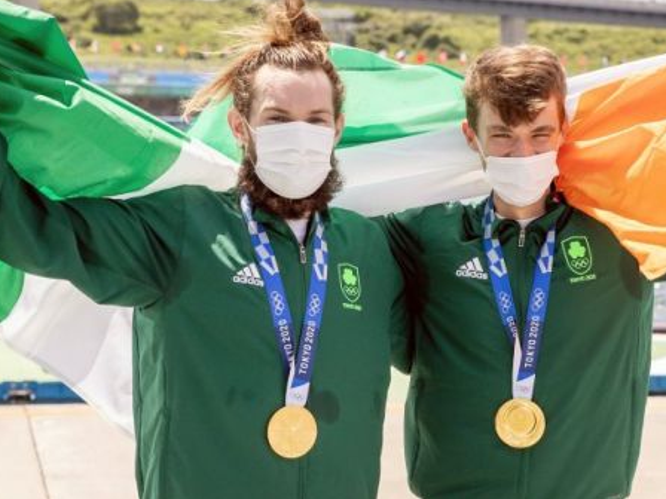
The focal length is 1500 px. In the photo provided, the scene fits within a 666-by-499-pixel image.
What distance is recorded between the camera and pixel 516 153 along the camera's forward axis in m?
3.61

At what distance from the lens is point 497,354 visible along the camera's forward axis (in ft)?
11.7

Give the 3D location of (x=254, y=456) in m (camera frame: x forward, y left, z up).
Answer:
(3.20, 0.17, -0.44)

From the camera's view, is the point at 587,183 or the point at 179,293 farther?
the point at 587,183

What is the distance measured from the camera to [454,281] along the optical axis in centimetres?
361

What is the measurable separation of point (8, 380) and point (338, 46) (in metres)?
5.64

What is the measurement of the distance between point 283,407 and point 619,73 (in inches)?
67.9

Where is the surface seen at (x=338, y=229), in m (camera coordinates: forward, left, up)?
(3.43, -0.01, 0.05)

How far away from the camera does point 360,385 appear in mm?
3300

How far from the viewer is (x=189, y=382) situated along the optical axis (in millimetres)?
3239

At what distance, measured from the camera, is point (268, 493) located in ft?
10.5

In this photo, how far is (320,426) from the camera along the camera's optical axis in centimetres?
323

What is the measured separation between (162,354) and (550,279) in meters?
0.96

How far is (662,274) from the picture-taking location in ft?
11.9

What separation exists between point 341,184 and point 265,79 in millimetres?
310

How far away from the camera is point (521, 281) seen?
360 centimetres

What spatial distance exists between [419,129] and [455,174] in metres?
0.20

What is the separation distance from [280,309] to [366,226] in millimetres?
383

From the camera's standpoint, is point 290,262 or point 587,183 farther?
point 587,183

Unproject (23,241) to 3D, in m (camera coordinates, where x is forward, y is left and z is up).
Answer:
(3.13, 0.64, 0.02)
